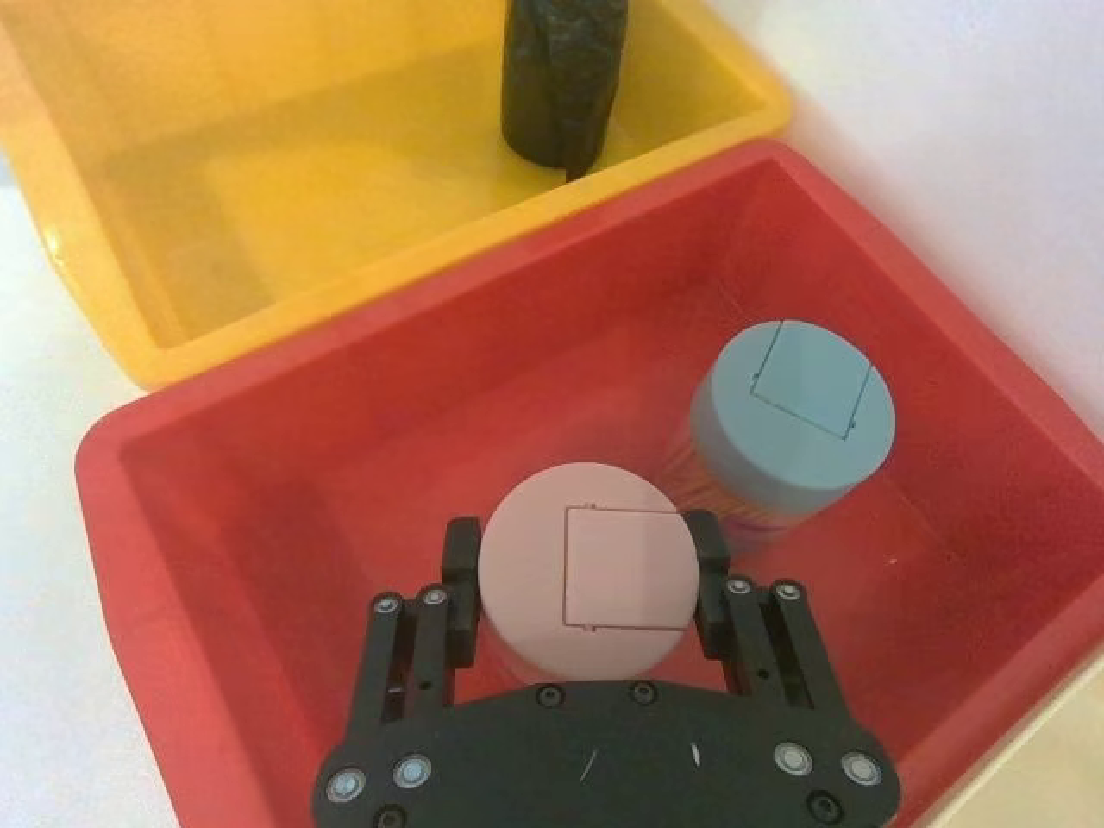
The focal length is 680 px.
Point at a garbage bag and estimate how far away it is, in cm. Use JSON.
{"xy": [564, 43], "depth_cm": 24.9}
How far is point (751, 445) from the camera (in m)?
0.166
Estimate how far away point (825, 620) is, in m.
0.228
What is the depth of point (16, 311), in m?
0.257
